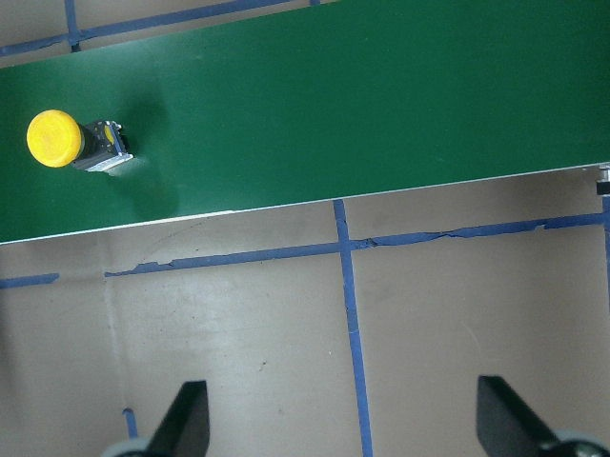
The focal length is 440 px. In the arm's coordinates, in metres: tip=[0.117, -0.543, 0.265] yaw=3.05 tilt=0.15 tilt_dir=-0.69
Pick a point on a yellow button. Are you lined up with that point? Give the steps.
Yellow button: pixel (55, 138)
Spot straight below the gripper: (356, 280)
Gap right in the picture ≈ -0.197 m
Gap up in the picture ≈ 0.121 m
Picture right, in the arm's axes = (cos(yaw), sin(yaw)) = (cos(3.05), sin(3.05)) = (-0.996, 0.091)
Picture up, in the arm's axes = (-sin(yaw), cos(yaw)) = (-0.091, -0.996)
Move = gap right × picture right + gap up × picture up = -0.197 × (-0.996, 0.091) + 0.121 × (-0.091, -0.996) = (0.185, -0.138) m
New position = tip + move = (0.117, -0.543) + (0.185, -0.138) = (0.302, -0.681) m
Distance to move = √(0.185² + (-0.138)²) = 0.231 m
Lined up (within 0.02 m)? 0.231 ≥ 0.02, so no
